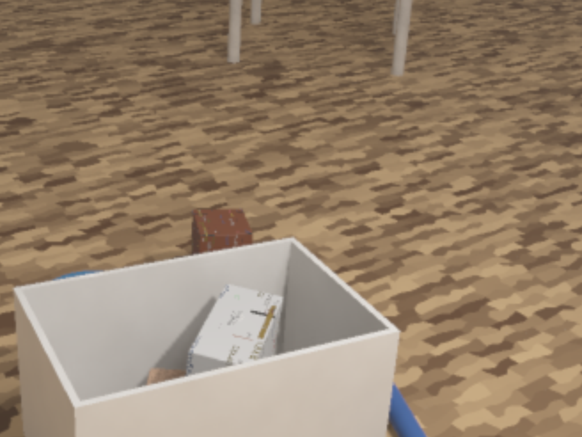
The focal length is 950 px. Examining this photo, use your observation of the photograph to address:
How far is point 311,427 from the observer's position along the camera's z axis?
85.1 cm

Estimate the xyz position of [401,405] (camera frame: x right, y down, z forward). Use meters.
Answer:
(0.115, 0.196, 0.996)

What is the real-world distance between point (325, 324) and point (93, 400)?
0.995ft

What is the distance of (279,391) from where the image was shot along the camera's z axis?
815 mm

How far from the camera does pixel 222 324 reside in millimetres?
886

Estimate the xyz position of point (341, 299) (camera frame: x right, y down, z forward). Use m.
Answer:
(0.048, 0.079, 0.926)

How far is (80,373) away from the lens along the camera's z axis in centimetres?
94.4

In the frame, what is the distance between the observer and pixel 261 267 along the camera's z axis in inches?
39.34

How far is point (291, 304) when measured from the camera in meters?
1.024

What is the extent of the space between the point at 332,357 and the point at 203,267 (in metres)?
0.198

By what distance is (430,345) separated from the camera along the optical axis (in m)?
1.154

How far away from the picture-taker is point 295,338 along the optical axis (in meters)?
1.029

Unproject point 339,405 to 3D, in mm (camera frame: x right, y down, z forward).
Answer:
(43, 169, 857)

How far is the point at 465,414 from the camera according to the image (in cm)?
103.3
